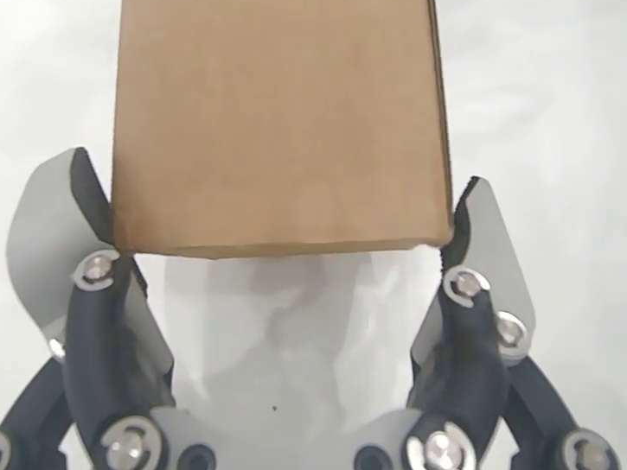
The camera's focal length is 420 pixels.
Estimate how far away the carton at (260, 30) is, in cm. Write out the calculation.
Physical size ≈ 8.3 cm
Edges: (120, 35), (435, 26)
Size in pixels = sqrt((435 - 120)^2 + (35 - 26)^2) = 315 px
Depth = focal length * physical size / size in pixels = 420 * 8.3 / 315 = 11.1 cm
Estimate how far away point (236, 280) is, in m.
0.179
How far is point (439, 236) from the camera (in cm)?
9.5
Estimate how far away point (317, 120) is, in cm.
10.3
